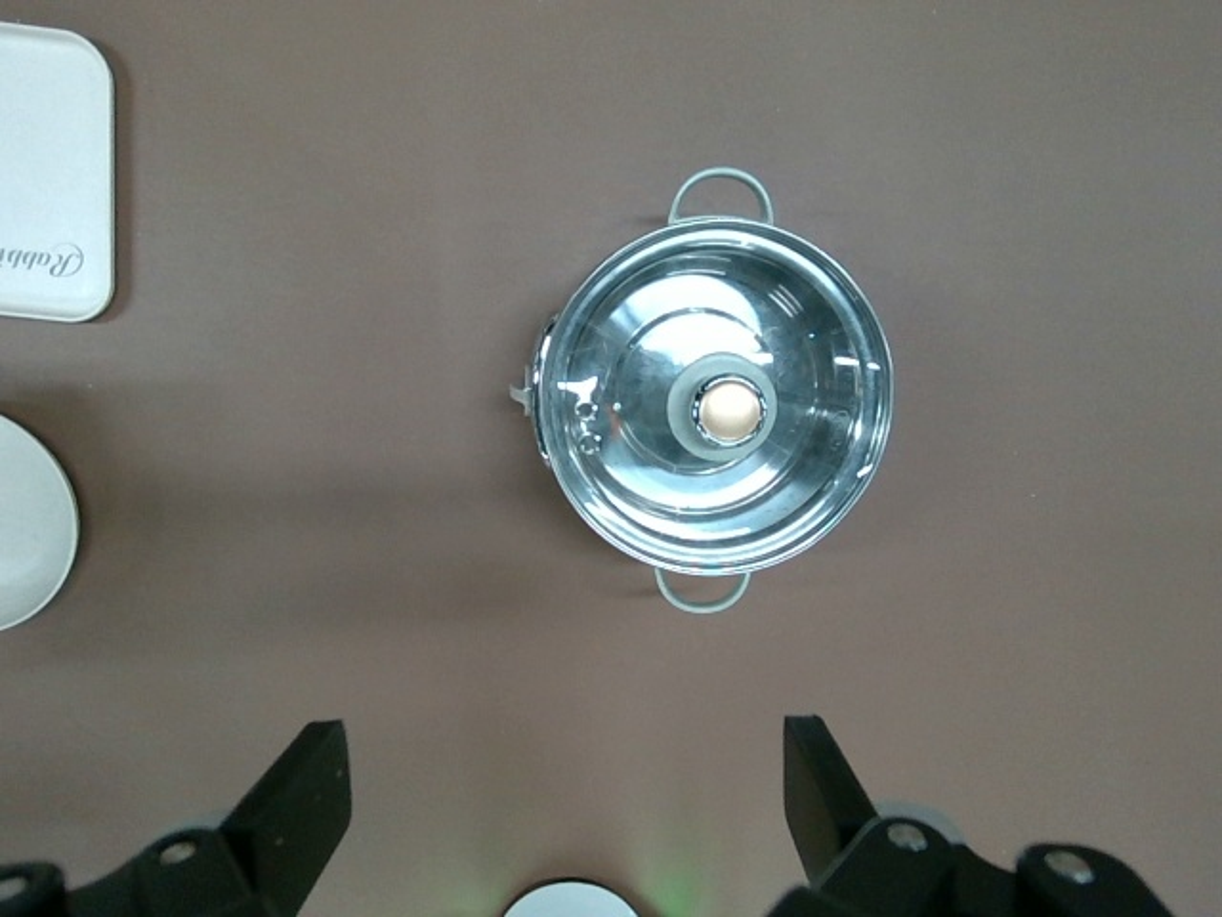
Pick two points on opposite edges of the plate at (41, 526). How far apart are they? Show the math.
True span ~ 14.4 cm
Edge pixels: (39, 442), (39, 610)
Span in pixels = 610 - 442 = 168 px
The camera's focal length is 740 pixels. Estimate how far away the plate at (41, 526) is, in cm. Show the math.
Depth = focal length * true span / span in pixels = 740 * 14.4 / 168 = 63.4 cm
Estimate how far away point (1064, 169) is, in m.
0.616
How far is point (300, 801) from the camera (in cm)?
12.6
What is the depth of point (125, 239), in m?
0.601
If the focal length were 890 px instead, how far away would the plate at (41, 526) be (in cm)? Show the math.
Depth = focal length * true span / span in pixels = 890 * 14.4 / 168 = 76.3 cm
